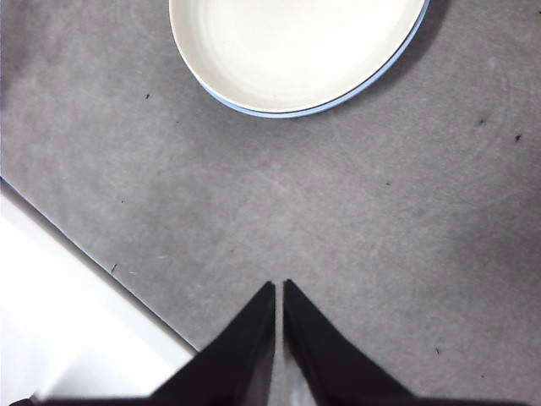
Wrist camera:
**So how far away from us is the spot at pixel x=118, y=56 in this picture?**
37.3 centimetres.

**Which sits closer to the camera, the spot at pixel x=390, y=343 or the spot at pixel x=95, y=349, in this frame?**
The spot at pixel x=390, y=343.

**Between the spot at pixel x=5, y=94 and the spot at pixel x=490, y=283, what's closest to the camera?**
The spot at pixel x=490, y=283.

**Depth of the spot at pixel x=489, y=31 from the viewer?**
26.6 centimetres.

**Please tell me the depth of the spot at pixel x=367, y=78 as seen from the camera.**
26.4 centimetres.

